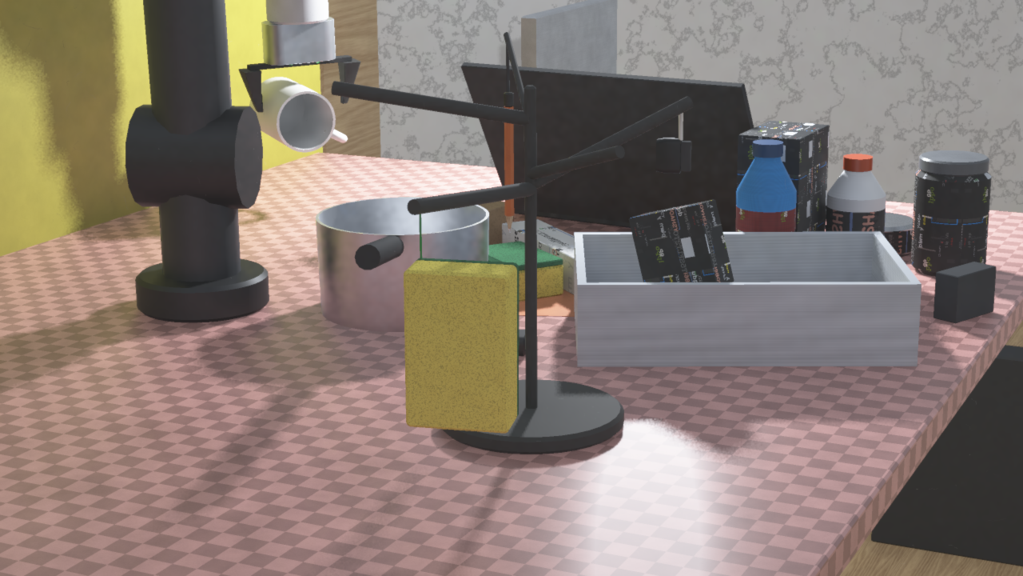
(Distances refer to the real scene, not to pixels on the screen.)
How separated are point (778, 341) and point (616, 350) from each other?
0.143 meters

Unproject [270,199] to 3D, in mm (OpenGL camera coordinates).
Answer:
(-307, 112, -2273)

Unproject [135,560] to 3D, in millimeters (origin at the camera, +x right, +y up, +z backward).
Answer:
(-249, -180, -1183)

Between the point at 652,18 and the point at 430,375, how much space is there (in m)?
3.492

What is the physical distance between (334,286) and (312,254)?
28.5 cm

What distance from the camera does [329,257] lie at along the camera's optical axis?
1708mm

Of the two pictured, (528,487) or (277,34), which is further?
(277,34)

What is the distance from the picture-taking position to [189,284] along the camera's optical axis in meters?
1.734

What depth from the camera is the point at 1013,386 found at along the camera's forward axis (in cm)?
336.3

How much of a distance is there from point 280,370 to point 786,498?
0.508m

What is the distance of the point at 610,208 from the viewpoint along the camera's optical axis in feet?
6.887

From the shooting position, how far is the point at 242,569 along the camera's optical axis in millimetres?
1168

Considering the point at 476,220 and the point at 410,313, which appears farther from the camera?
the point at 476,220

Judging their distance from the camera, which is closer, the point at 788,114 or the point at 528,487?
the point at 528,487

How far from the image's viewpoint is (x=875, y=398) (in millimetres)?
1495

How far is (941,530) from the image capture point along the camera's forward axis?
349.3 centimetres

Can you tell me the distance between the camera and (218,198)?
1719 millimetres
